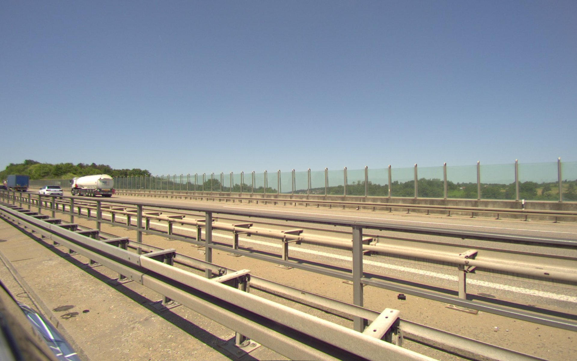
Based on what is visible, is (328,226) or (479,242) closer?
(479,242)

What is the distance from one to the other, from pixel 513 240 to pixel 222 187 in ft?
105

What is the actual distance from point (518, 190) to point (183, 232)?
1961 cm

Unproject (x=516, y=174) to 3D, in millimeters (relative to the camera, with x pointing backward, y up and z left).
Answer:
(-18435, 277, -14293)

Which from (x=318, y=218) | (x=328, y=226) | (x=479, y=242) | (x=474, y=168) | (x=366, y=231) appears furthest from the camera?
(x=474, y=168)

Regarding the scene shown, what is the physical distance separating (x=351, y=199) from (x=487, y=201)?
975 centimetres

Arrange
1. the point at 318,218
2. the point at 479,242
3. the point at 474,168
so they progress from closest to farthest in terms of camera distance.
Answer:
the point at 479,242 → the point at 318,218 → the point at 474,168

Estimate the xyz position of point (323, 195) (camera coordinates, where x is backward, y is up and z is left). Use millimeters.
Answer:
(-27650, -1451, -3643)

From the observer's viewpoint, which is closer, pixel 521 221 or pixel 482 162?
pixel 521 221

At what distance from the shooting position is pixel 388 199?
23495mm

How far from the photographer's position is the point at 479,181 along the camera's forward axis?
19542 millimetres

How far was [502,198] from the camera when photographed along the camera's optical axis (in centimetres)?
1884

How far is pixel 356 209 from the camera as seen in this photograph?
82.9 feet

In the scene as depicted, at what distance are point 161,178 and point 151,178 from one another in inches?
150

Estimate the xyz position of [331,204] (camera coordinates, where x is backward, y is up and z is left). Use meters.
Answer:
(-25.64, -2.04, -4.10)

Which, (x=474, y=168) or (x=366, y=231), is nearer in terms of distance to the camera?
(x=366, y=231)

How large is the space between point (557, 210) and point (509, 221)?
2.81 metres

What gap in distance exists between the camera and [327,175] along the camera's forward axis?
27415 mm

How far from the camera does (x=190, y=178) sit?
143 ft

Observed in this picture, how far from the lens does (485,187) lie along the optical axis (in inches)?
766

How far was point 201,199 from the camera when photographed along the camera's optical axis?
40.8 metres

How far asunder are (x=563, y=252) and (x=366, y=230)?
18.5ft

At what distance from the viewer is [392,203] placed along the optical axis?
76.4 feet
